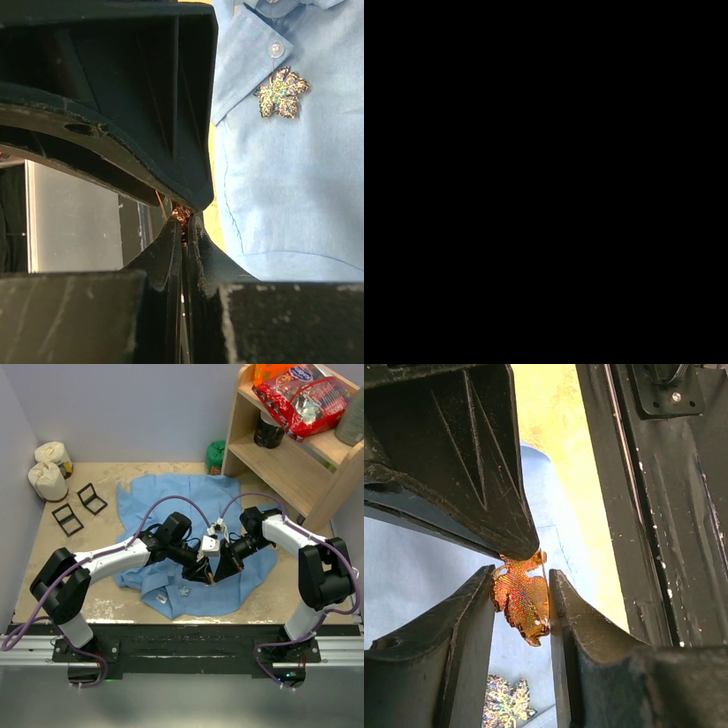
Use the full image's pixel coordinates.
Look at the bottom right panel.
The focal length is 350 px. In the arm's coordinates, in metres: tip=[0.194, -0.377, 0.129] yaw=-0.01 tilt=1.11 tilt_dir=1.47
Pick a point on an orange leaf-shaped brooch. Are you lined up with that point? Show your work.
Orange leaf-shaped brooch: pixel (520, 605)
Where the gripper would land, going straight down: (521, 575)
Offset right in the picture ≈ -0.002 m
Offset up in the picture ≈ -0.012 m
Picture right, in the arm's axes = (cos(yaw), sin(yaw)) = (cos(-0.01), sin(-0.01)) = (1.000, -0.010)
Picture up, in the arm's axes = (-sin(yaw), cos(yaw)) = (0.010, 1.000)
Move = offset right × picture right + offset up × picture up = -0.002 × (1.000, -0.010) + (-0.012) × (0.010, 1.000) = (-0.002, -0.012) m
New position = tip + move = (0.194, -0.377) + (-0.002, -0.012) = (0.192, -0.389) m
Length of the move = √((-0.002)² + (-0.012)²) = 0.012 m
Lined up (within 0.02 m)? 0.012 < 0.02, so yes
